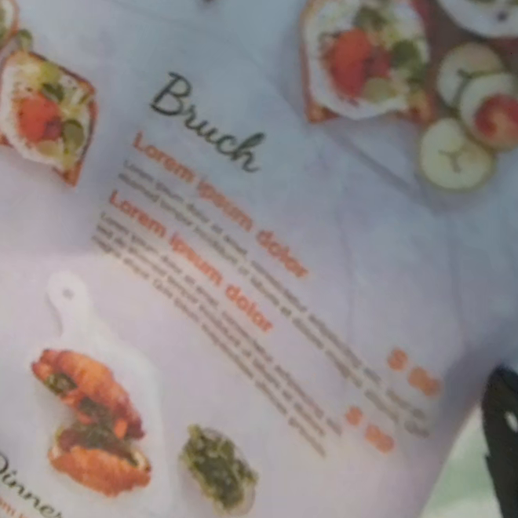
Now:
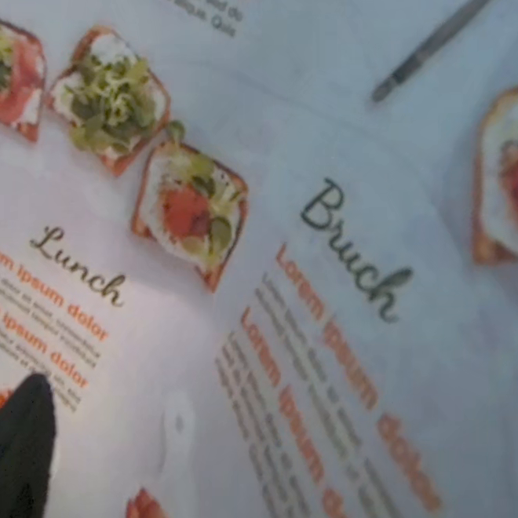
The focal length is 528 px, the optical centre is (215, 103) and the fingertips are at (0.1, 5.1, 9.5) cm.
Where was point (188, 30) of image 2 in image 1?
out of view
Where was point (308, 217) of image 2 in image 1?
[158, 107]
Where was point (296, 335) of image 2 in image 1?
[171, 197]
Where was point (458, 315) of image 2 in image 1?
[302, 158]
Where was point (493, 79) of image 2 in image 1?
out of view
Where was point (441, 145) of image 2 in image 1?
[270, 36]
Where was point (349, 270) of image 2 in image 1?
[209, 141]
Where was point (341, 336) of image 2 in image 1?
[214, 189]
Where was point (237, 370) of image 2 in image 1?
[118, 237]
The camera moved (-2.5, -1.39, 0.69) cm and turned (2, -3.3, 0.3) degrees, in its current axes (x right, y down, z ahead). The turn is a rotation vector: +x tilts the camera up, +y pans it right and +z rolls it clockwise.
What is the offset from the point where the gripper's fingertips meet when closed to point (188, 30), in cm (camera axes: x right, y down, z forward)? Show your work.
Same point in image 1: out of view, so can't triangulate
Depth by eye ≈ 9.8 cm
Right of the camera = (x - centre x) × depth / focal length = (188 - 215) × 9.8 / 528 = -0.5 cm
Down from the camera = (y - centre y) × depth / focal length = (30 - 103) × 9.8 / 528 = -1.4 cm
Offset = (right, down, depth) - fingertips = (-0.5, -1.4, 9.8) - (0.1, 5.1, 9.5) = (-0.6, -6.5, 0.3) cm
Between the fingers? no
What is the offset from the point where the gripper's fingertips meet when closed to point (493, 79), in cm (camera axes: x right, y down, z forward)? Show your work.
Same point in image 1: out of view, so can't triangulate
Depth by eye ≈ 8.3 cm
Right of the camera = (x - centre x) × depth / focal length = (493 - 215) × 8.3 / 528 = 4.4 cm
Down from the camera = (y - centre y) × depth / focal length = (79 - 103) × 8.3 / 528 = -0.4 cm
Offset = (right, down, depth) - fingertips = (4.4, -0.4, 8.3) - (0.1, 5.1, 9.5) = (4.3, -5.5, -1.2) cm
Between the fingers? no
